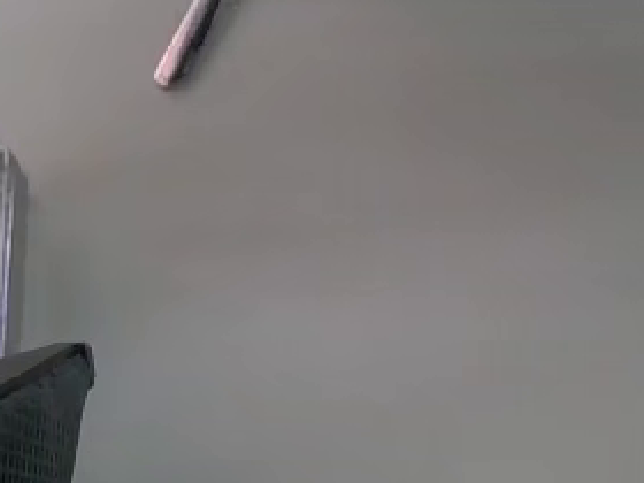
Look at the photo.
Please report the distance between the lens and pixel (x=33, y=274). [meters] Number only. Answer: 0.285
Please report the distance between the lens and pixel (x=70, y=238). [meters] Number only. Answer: 0.292
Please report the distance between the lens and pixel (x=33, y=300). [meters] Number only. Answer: 0.279
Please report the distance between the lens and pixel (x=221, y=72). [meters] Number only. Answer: 0.327
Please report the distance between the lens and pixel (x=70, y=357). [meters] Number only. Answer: 0.097
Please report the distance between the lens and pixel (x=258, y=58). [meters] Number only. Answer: 0.328
